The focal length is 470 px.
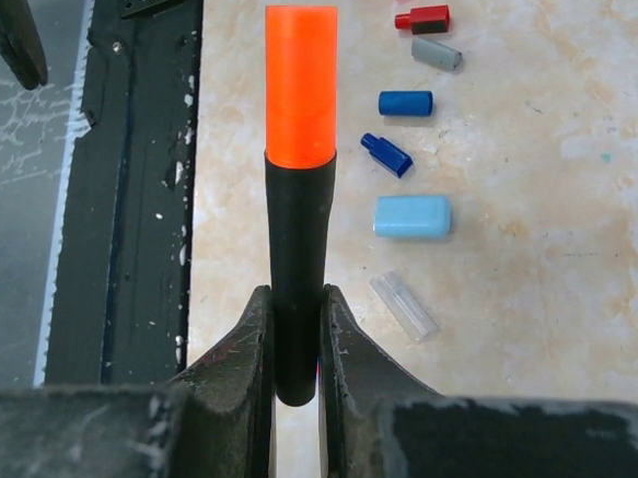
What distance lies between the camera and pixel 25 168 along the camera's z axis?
0.410 metres

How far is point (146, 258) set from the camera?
0.340 m

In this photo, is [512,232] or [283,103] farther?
[512,232]

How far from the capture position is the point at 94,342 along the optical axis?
33.4cm

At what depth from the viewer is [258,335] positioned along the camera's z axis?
0.338 ft

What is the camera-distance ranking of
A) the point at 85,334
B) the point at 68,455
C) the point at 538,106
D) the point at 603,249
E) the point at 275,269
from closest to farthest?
the point at 68,455 < the point at 275,269 < the point at 603,249 < the point at 538,106 < the point at 85,334

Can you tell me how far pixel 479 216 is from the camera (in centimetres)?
26.4

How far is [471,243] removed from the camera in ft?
0.859

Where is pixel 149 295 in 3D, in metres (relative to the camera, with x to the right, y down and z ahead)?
(-0.119, 0.040, 0.331)

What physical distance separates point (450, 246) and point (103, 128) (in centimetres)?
29.5

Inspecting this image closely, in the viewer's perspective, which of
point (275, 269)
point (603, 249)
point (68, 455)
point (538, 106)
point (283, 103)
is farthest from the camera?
point (538, 106)

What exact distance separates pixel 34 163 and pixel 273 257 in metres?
0.382

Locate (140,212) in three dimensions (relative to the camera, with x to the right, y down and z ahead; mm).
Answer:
(-134, -20, 353)

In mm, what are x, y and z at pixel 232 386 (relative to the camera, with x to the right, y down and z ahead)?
(-14, 24, 76)

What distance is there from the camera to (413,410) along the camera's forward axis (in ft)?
0.112

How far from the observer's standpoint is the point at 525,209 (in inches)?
10.07

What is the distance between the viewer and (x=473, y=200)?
268 millimetres

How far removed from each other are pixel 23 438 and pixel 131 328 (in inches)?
12.58

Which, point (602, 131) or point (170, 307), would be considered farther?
point (170, 307)

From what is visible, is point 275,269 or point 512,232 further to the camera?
point 512,232

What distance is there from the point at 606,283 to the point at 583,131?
8.3 centimetres

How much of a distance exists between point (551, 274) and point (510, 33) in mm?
149
